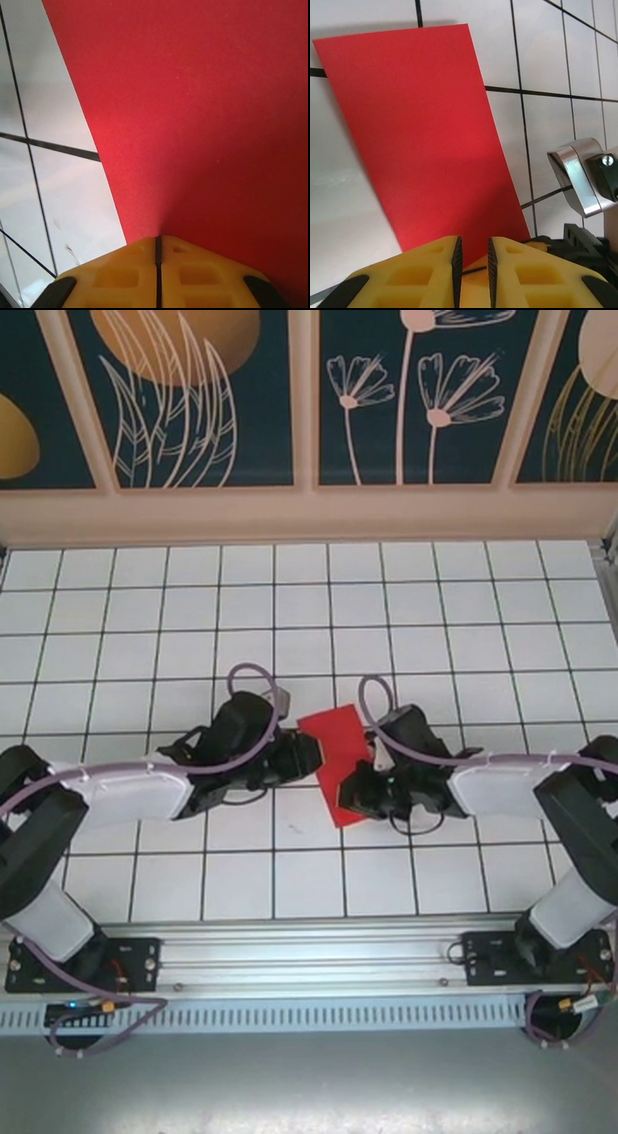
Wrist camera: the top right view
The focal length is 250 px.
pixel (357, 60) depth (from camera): 12.8 cm
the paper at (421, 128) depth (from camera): 15.2 cm
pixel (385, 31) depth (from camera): 13.9 cm
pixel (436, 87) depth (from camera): 16.0 cm
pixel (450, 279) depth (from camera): 6.5 cm
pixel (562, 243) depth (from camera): 16.5 cm
